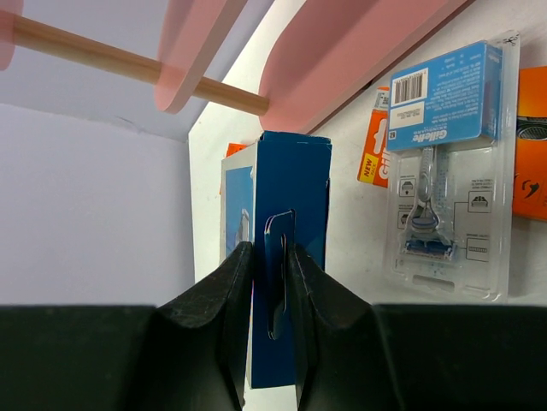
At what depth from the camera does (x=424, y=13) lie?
0.30 m

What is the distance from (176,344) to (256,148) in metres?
0.10

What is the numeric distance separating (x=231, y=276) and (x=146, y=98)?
784 millimetres

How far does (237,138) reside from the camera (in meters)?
0.66

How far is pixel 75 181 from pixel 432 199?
2.443 feet

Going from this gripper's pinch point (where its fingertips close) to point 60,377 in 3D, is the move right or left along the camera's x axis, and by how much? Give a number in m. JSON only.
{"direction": "left", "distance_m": 0.016}

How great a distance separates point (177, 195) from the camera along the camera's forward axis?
0.88m

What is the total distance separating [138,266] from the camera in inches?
29.57

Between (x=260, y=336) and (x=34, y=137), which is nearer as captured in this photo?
(x=260, y=336)

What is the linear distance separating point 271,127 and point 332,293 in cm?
43.7

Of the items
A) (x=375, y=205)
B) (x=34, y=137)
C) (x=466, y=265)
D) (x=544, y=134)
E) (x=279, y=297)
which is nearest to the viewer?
(x=279, y=297)

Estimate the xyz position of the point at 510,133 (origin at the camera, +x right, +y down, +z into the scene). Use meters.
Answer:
(0.160, -0.048, 0.223)

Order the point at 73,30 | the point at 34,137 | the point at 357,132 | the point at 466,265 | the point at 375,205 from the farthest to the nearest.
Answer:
the point at 34,137 → the point at 73,30 → the point at 357,132 → the point at 375,205 → the point at 466,265

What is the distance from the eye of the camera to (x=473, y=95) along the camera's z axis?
23.3 centimetres

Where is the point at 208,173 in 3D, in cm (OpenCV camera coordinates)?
(-14.2, -7.0, 76.3)

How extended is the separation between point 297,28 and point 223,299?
47.0cm

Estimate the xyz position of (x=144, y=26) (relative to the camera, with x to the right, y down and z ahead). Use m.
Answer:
(-0.233, -0.325, 0.612)

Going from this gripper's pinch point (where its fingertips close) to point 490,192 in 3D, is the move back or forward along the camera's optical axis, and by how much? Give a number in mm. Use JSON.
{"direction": "forward", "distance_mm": 82}

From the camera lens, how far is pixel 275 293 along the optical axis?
13.5 centimetres

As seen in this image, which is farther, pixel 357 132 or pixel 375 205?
pixel 357 132

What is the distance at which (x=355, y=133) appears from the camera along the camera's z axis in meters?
0.39

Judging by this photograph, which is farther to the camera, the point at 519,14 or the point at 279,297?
the point at 519,14

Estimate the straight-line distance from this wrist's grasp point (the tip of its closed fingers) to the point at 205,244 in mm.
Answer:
600

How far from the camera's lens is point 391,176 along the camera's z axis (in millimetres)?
308

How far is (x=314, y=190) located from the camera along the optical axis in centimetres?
14.0

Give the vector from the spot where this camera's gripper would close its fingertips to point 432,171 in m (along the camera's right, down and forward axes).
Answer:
(0.128, -0.044, 0.110)

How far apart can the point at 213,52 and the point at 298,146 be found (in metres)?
0.21
